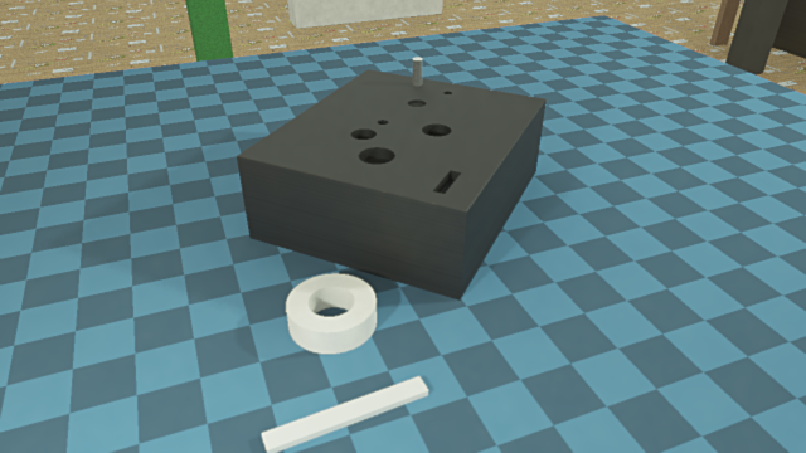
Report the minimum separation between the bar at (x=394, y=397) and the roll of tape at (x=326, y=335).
4 centimetres
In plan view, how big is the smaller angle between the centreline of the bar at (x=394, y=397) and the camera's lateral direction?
25 degrees
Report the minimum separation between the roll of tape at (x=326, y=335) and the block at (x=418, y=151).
3 centimetres
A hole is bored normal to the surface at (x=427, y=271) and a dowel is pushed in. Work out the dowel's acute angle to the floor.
0 degrees
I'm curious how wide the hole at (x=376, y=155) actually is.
3 centimetres
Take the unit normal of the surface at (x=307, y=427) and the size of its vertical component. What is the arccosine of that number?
1 degree
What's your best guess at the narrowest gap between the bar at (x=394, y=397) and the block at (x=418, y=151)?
8 centimetres
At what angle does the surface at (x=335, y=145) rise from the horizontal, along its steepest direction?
0 degrees
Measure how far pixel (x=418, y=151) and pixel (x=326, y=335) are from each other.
17 centimetres
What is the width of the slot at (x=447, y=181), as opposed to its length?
1 centimetre
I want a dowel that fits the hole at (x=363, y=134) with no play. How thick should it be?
2 centimetres
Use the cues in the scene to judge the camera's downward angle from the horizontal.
34 degrees
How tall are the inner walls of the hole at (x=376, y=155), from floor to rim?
1 centimetre
